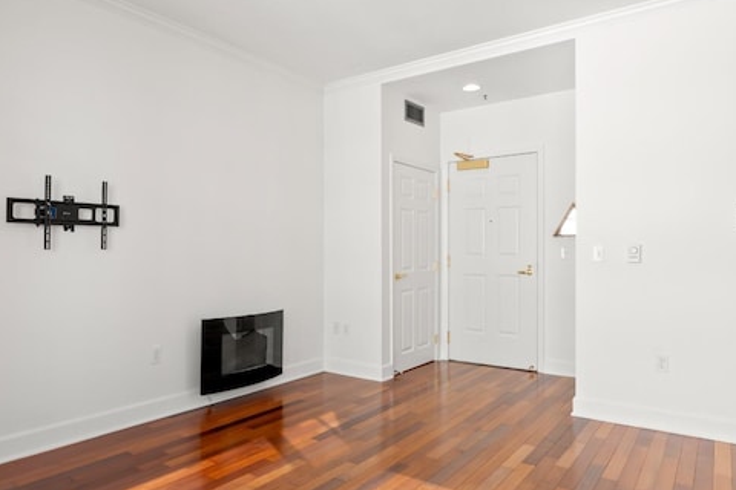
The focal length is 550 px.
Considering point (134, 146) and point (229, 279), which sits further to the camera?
point (229, 279)

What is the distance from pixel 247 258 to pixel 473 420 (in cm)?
222

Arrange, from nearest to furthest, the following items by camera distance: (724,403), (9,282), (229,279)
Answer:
(9,282) < (724,403) < (229,279)

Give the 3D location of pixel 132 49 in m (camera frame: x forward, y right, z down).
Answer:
(3.75, -1.63, -1.35)

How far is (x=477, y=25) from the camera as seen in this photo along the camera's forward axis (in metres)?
4.21

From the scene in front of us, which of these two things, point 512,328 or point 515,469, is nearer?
point 515,469

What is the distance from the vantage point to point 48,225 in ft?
10.5

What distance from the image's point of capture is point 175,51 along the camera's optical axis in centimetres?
405

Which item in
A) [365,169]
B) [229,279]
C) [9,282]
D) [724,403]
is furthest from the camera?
[365,169]

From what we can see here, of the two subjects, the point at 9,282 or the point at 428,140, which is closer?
the point at 9,282

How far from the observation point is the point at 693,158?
12.6 ft

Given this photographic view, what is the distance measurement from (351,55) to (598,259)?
2594mm

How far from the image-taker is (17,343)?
3.04 metres

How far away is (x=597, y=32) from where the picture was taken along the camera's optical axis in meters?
4.17

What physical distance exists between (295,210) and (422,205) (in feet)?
4.76

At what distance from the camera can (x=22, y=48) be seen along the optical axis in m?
3.13

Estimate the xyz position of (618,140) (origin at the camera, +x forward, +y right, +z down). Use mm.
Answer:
(4087, 1768, -739)

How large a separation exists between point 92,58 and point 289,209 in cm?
212

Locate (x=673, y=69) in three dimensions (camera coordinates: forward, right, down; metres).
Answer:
(3.91, 2.04, -1.17)

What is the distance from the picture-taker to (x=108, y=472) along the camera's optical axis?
2.89 metres

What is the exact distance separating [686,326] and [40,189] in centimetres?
423

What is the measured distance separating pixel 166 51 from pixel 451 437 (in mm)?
3374

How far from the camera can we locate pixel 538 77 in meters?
5.07
